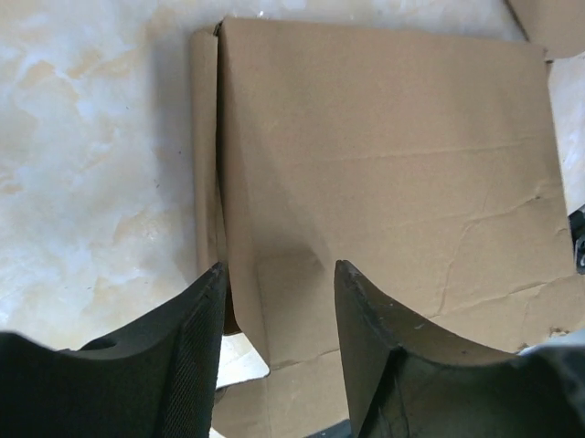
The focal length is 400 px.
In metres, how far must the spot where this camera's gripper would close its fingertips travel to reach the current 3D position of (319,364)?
0.043

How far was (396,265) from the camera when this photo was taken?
0.581 ft

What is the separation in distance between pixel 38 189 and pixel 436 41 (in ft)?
0.627

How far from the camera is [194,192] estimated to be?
188 mm

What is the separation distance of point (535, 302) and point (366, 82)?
0.502 ft

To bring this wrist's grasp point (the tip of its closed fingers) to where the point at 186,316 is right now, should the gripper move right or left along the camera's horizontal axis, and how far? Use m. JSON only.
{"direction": "left", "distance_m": 0.021}

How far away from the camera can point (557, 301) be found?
0.746ft

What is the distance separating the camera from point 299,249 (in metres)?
0.156

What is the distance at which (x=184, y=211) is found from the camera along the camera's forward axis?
0.619ft

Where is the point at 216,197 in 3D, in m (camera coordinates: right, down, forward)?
(-0.034, -0.009, 0.173)

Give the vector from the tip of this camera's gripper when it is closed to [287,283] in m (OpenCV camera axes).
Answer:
(0.002, 0.006, 0.005)

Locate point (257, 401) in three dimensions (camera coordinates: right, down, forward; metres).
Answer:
(-0.013, 0.069, 0.148)

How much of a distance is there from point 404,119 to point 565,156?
22.7 centimetres

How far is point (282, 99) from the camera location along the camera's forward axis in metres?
0.156

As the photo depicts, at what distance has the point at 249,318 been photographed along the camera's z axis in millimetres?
161

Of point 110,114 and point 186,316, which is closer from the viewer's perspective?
point 186,316

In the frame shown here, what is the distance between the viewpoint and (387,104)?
0.178 meters

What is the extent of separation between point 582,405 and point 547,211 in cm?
22.8

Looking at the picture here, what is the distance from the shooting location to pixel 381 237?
6.84 inches

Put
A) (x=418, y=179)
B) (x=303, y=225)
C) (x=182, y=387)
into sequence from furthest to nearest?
1. (x=418, y=179)
2. (x=303, y=225)
3. (x=182, y=387)

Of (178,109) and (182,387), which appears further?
(178,109)

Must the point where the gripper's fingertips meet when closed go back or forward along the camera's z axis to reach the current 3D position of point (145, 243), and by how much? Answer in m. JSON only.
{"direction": "forward", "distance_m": 0.036}

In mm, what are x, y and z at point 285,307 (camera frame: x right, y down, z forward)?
(-3, 34, 153)

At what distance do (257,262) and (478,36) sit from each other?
0.200 metres

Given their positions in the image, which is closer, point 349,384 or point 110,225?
point 349,384

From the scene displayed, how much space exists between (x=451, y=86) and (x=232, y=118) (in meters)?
0.113

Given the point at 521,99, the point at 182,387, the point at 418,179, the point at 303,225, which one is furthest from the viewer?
the point at 521,99
